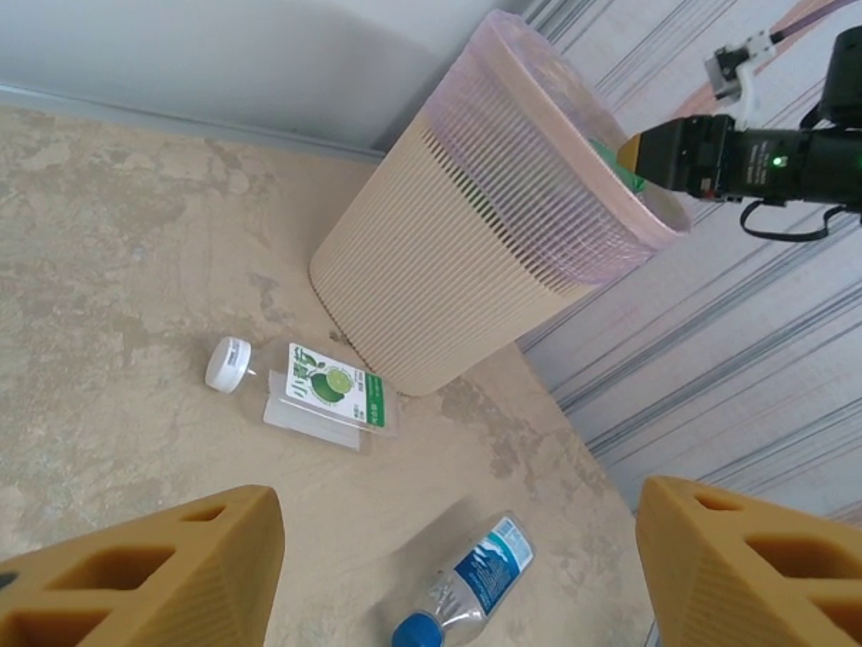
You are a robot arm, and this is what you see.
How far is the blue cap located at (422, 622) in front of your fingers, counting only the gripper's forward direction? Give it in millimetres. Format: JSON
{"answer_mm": 175}

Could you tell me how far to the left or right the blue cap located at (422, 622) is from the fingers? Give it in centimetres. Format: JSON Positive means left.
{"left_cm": 2.1}

